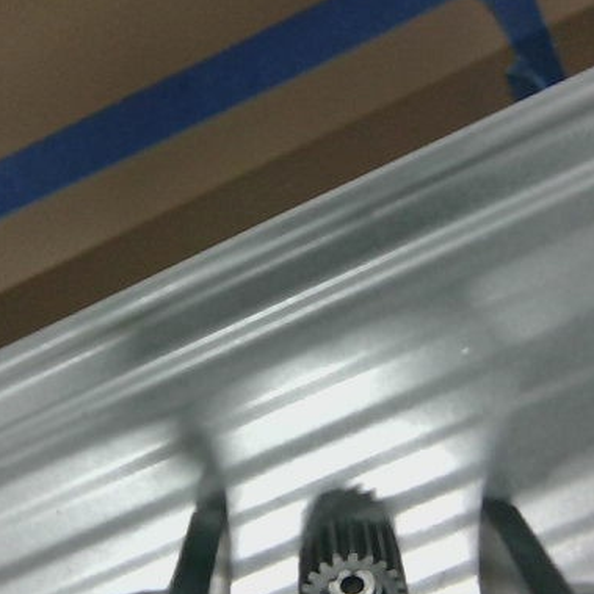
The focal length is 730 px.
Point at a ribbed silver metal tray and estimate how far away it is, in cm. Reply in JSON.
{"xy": [547, 303], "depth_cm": 14.1}
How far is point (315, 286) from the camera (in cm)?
14.2
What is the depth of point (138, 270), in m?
0.144
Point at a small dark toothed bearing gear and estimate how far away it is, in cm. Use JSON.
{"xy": [351, 580], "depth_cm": 14.9}
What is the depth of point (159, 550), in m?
0.155
